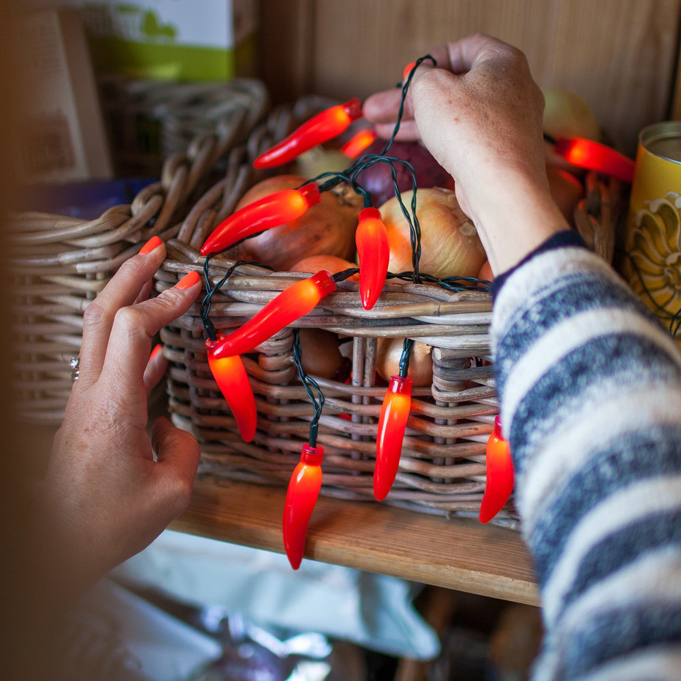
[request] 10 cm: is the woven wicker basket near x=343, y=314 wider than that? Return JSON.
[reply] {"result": true}
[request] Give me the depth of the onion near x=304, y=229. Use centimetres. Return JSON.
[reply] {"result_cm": 65.6}
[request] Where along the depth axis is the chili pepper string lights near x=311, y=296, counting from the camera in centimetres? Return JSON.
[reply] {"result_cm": 54.8}
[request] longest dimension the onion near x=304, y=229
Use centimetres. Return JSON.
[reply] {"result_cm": 8.8}
